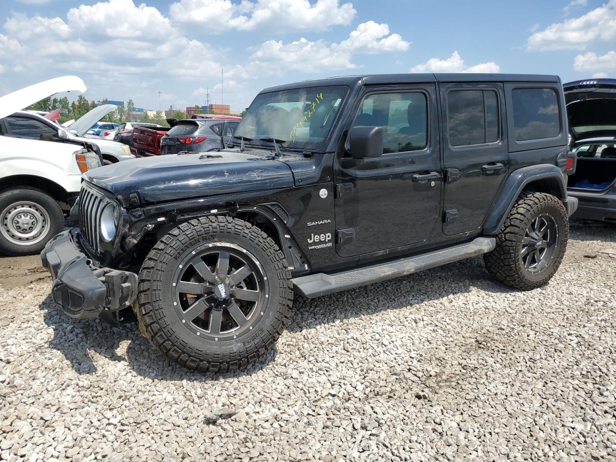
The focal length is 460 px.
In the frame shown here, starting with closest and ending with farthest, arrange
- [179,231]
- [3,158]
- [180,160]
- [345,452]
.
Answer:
[345,452] < [179,231] < [180,160] < [3,158]

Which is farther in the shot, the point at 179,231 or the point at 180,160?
the point at 180,160

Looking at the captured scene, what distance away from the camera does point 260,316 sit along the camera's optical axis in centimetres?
314

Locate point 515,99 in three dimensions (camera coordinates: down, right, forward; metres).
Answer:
(-1.30, 2.06, 4.54)

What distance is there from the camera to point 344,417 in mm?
2742

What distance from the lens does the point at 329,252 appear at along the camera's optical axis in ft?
11.8

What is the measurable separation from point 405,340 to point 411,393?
27.9 inches

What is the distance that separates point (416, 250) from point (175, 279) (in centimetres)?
219

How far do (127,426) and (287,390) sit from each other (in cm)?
97

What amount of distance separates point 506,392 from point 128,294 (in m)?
2.49

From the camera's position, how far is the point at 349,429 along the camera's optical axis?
2625mm

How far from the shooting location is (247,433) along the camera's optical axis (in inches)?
102

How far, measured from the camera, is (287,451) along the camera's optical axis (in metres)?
2.46

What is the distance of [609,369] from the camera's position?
3.24 m

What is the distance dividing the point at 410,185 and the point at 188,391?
2345 millimetres

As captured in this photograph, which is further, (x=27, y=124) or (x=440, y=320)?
(x=27, y=124)

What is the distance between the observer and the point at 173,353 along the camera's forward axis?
115 inches

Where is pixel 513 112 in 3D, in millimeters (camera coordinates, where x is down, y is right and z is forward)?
(-1166, 2022, 4500)

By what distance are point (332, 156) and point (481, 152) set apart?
5.38 feet

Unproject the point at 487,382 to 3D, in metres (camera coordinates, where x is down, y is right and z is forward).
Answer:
(1.03, 1.21, 3.09)

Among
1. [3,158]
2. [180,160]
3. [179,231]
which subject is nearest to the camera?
[179,231]

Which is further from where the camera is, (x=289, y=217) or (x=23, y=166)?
(x=23, y=166)

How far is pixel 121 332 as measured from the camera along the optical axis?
3592 mm
